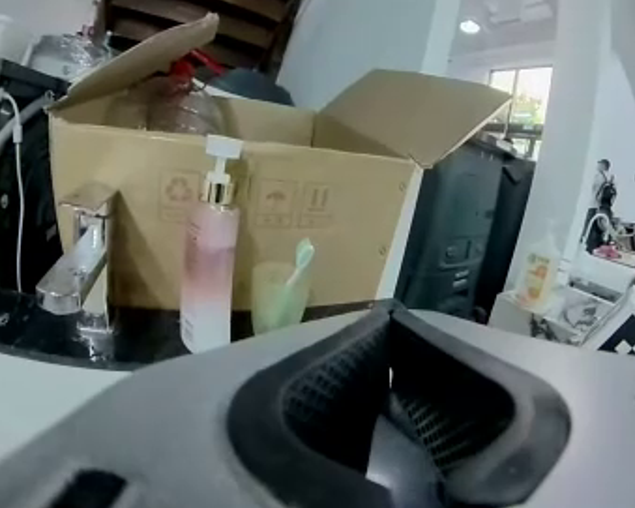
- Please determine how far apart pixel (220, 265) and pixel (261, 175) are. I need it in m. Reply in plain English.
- The distance from pixel (220, 265) to pixel (261, 175) is 0.120 metres.
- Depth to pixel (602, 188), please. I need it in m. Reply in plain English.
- The z-distance from the camera to pixel (602, 188) is 3.261 metres.
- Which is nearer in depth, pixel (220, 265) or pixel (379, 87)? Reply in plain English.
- Comparing pixel (220, 265) and pixel (379, 87), the smaller distance from the camera belongs to pixel (220, 265).
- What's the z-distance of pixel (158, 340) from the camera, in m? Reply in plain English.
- The range from the camera to pixel (158, 340) is 0.368 metres.
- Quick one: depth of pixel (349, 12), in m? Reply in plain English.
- Pixel (349, 12) appears at a camera distance of 1.026 metres.
